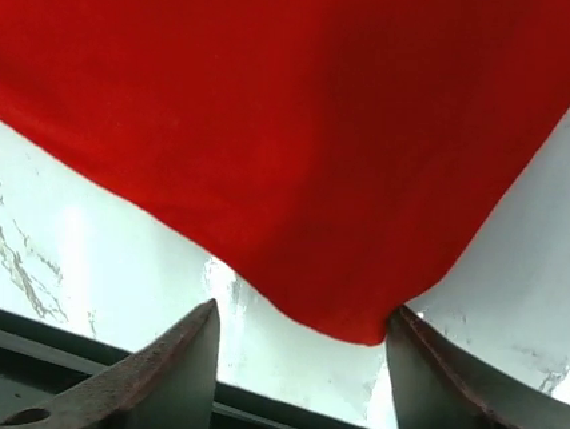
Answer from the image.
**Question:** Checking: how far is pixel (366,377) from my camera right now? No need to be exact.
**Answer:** 16 centimeters

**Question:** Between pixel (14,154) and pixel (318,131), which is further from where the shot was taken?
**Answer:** pixel (14,154)

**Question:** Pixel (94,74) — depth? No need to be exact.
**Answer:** 13 centimeters

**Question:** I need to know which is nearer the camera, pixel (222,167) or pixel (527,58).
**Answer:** pixel (527,58)

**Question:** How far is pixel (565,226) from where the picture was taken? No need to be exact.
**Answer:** 12 centimeters

